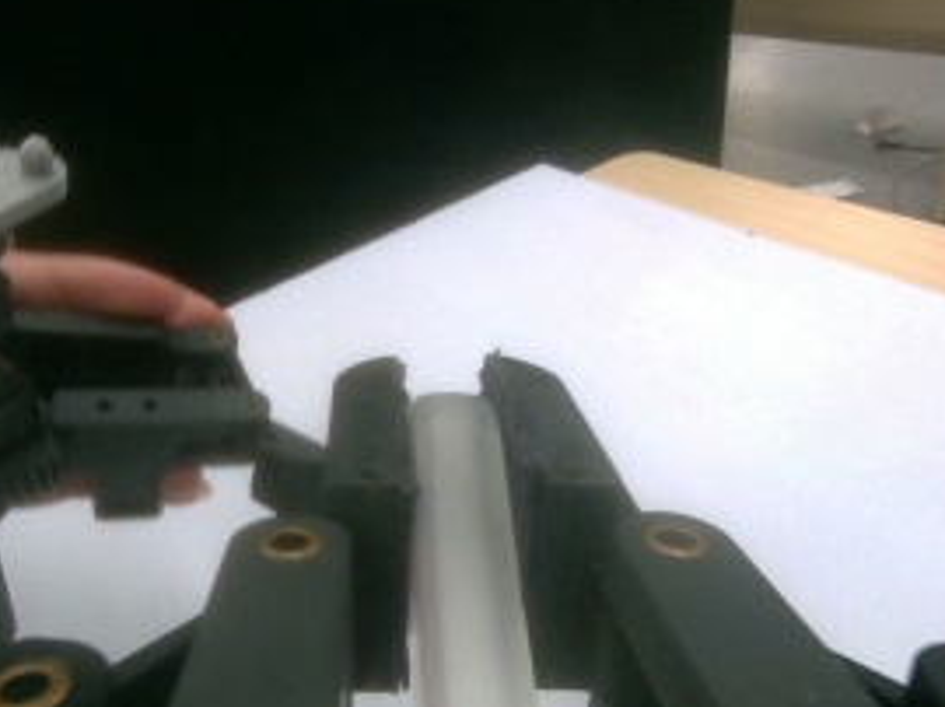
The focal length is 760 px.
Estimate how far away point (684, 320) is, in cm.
39.9
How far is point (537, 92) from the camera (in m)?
1.189
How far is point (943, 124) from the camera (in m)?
1.829
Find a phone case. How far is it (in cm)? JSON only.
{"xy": [467, 593], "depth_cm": 7.7}
